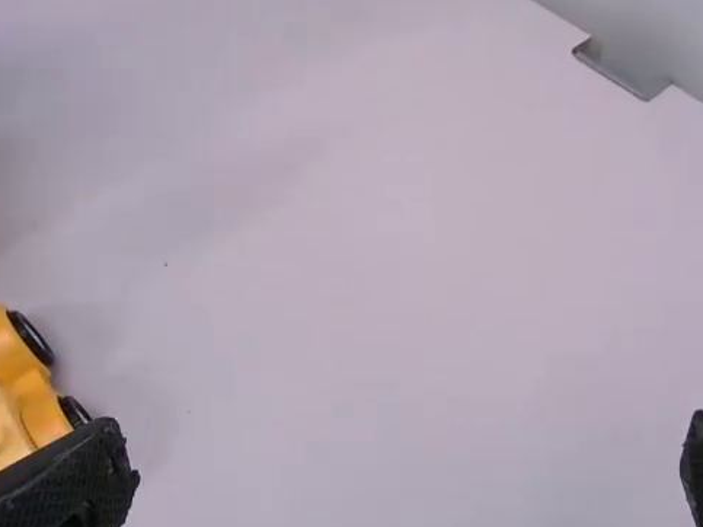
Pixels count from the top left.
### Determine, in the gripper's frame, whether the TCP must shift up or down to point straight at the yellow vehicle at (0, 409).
down

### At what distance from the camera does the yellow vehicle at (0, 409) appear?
approx. 7.5 inches

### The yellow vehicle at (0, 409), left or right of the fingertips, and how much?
left by 5.4 inches

